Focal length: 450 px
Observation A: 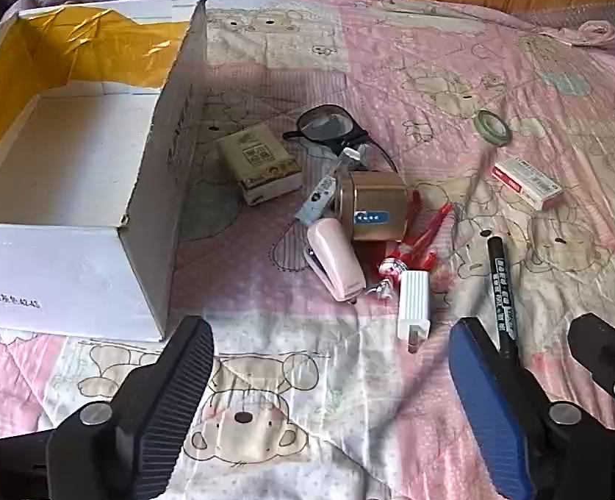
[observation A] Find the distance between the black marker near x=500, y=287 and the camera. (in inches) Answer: about 13.4 in
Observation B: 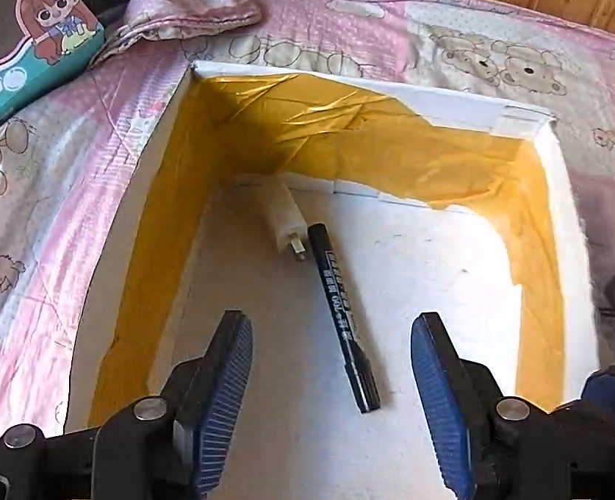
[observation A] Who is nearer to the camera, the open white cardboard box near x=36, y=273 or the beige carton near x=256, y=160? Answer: the open white cardboard box
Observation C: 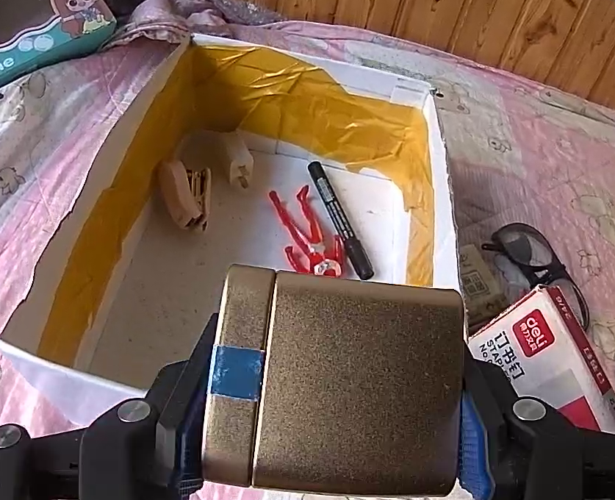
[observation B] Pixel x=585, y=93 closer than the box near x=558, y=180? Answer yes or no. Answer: no
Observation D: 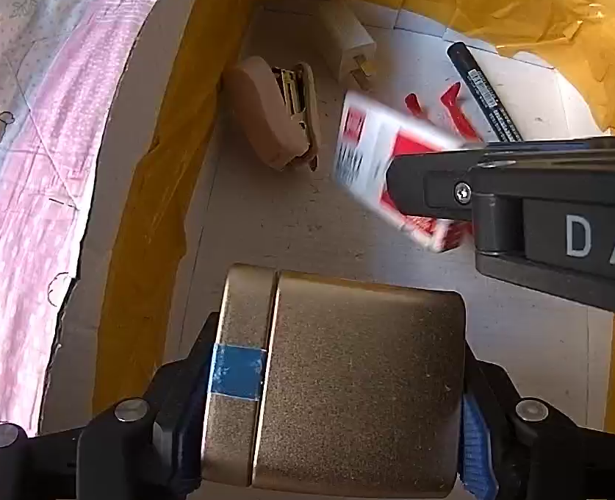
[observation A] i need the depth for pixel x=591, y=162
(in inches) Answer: about 18.5 in
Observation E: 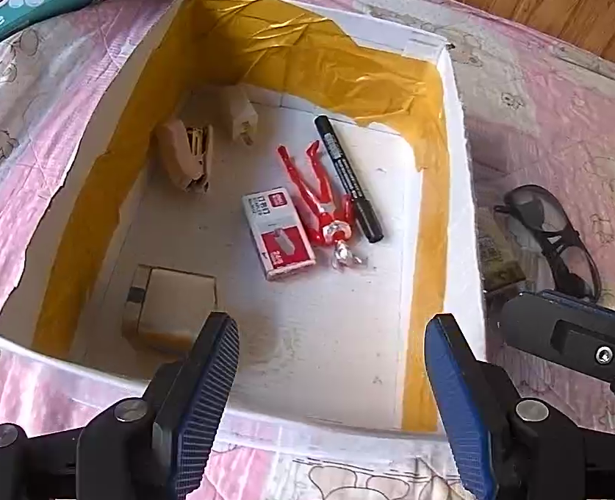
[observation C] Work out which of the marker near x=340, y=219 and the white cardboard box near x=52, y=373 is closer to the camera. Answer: the white cardboard box
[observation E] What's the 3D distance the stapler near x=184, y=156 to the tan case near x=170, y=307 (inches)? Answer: about 5.2 in
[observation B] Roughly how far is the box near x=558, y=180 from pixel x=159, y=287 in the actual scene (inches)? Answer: about 9.4 in
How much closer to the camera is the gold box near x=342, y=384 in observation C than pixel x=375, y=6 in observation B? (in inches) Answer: 14.9 in
